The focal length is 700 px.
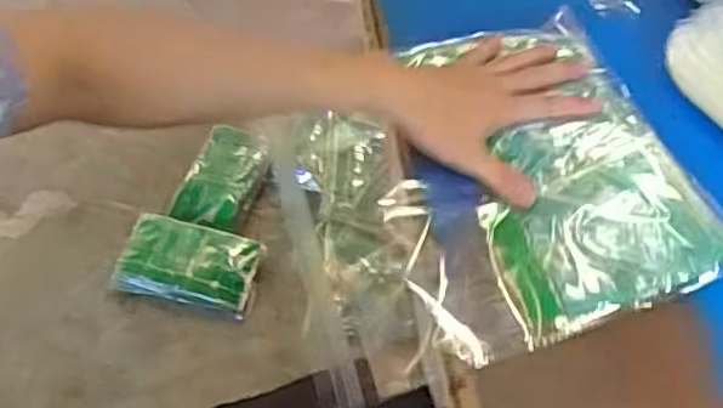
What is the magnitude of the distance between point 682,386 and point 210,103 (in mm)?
373

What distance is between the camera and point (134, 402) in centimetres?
123.6

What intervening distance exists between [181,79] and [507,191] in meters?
0.26

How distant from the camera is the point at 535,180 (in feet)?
1.79

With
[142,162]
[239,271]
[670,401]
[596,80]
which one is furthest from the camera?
[142,162]

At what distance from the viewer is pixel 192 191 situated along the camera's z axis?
4.861 ft

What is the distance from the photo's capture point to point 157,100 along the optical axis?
1.608 ft

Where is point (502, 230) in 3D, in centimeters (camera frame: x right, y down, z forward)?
(10.8, 2.0, 53.1)

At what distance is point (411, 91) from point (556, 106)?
0.418 ft

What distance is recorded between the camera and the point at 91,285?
139.2 cm

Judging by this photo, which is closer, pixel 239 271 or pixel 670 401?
pixel 670 401

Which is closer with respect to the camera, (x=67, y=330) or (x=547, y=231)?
(x=547, y=231)

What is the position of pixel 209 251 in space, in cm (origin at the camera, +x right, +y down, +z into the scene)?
(-29.6, 9.3, 135.2)

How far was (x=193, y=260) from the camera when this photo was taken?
1342 millimetres

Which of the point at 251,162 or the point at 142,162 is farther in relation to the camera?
the point at 142,162

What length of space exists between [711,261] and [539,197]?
12.7 centimetres

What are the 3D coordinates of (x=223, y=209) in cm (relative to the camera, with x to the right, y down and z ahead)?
(-28.8, 1.1, 145.8)

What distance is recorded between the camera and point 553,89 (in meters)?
0.58

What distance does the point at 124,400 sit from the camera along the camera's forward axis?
124.4 cm

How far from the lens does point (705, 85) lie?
0.60 metres

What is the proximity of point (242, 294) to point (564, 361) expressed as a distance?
0.91 metres

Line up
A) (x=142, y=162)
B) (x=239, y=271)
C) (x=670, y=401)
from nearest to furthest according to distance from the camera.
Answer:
(x=670, y=401) → (x=239, y=271) → (x=142, y=162)

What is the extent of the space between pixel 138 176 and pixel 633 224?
4.436 ft
